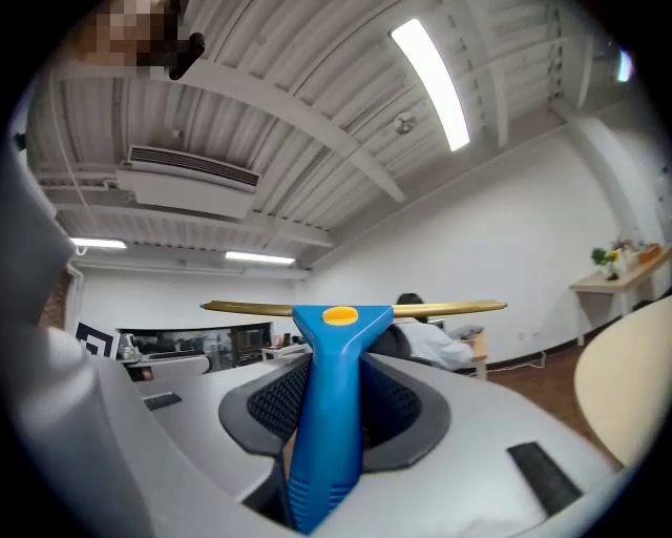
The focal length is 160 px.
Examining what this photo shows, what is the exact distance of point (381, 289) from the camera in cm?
260.8

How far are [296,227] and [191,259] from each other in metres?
2.106

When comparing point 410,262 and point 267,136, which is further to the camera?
point 410,262

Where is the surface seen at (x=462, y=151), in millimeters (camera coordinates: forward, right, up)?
(1578, 1765, 1694)

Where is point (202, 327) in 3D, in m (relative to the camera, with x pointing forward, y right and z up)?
(2.496, -2.732, -1.133)

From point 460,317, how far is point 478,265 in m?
0.716

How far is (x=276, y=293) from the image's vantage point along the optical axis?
386.6 centimetres

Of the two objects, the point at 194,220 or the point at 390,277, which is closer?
the point at 194,220

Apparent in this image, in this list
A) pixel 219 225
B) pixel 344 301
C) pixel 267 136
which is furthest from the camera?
pixel 344 301

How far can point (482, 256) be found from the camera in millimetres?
1590

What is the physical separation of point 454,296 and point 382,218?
5.302 ft

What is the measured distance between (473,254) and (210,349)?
4899mm

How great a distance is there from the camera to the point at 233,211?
5.450 feet

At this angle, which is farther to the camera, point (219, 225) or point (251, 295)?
point (251, 295)

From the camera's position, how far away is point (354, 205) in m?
2.653

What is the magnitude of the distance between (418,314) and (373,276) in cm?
265.9

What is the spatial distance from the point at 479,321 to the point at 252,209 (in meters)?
3.506

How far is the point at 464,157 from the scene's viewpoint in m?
1.571

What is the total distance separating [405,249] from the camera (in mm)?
2329

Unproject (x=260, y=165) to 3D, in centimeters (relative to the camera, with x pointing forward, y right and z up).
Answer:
(152.1, -89.2, 121.6)

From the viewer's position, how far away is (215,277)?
2920 millimetres

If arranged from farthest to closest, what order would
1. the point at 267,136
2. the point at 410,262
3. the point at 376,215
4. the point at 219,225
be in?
1. the point at 376,215
2. the point at 410,262
3. the point at 219,225
4. the point at 267,136

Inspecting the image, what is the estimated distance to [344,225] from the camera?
3.041m
